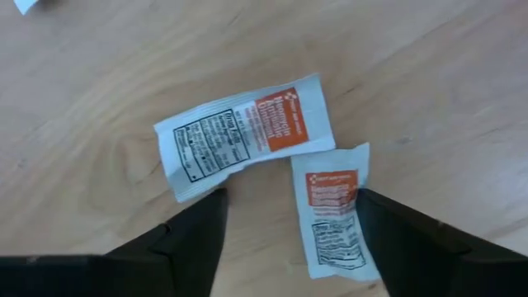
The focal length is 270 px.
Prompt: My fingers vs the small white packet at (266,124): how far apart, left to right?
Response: 10 mm left

